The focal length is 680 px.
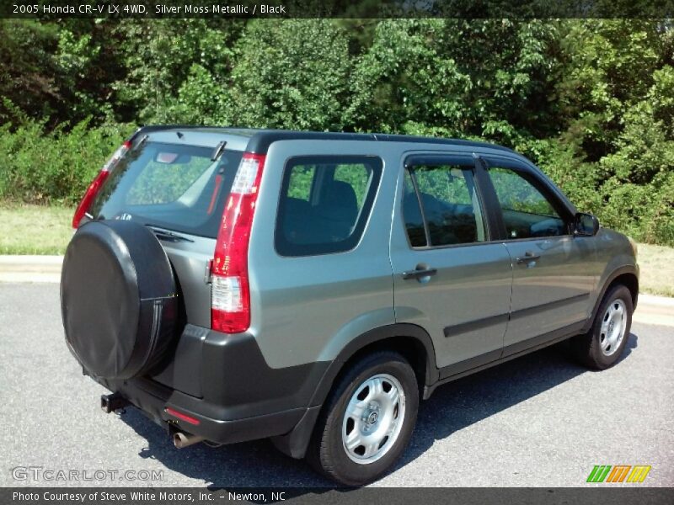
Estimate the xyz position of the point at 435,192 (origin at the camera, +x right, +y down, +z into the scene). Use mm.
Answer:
(591, -360, 4043)

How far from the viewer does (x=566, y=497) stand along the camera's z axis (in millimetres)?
3666

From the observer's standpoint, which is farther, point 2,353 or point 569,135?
point 569,135

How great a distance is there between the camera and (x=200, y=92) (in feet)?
54.6

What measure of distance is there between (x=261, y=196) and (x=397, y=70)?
13.3 metres

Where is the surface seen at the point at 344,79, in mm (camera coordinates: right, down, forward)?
(159, -3842, 15031)

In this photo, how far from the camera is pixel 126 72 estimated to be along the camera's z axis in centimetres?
2006

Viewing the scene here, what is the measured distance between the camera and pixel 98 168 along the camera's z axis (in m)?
12.8

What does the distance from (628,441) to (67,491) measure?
340 cm

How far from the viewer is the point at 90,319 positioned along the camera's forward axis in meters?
3.29

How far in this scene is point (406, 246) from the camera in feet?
12.1

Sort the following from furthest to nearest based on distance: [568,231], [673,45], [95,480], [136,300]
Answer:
[673,45]
[568,231]
[95,480]
[136,300]

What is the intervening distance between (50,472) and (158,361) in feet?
3.54

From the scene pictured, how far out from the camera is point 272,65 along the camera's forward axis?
568 inches

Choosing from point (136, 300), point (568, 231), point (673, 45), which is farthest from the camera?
point (673, 45)

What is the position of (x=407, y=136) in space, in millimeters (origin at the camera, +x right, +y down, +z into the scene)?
(407, -671, 3922)

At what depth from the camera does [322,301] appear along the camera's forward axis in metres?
3.23

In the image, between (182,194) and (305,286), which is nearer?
(305,286)

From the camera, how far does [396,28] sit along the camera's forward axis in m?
15.5

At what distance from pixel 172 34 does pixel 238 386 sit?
1681 cm

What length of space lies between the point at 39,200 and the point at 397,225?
1022 cm

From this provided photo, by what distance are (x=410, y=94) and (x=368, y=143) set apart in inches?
496
